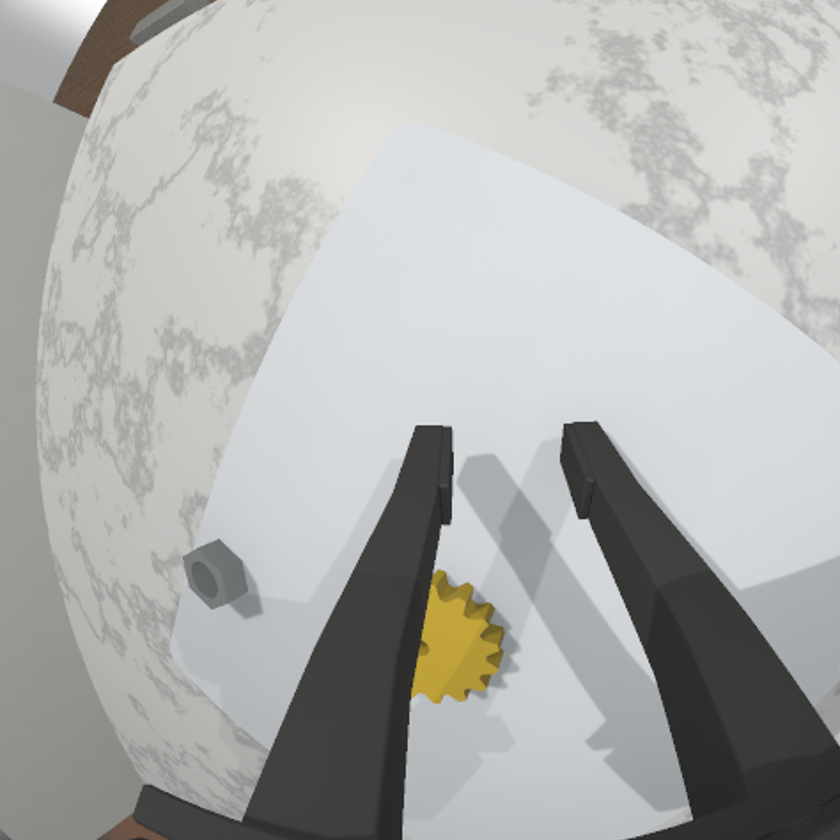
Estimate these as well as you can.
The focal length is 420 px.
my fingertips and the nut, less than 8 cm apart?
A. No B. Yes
A
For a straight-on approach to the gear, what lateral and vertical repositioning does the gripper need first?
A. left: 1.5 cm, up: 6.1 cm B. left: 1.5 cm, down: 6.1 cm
B
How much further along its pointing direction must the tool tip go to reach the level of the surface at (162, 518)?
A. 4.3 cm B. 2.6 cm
B
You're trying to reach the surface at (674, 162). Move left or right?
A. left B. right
B
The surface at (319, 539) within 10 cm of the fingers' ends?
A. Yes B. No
A
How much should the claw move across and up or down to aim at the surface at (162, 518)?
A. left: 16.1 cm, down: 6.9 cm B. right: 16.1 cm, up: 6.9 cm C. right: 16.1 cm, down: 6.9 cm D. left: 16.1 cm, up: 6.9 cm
A
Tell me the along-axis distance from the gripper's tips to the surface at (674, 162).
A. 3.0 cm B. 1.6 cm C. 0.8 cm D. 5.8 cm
A
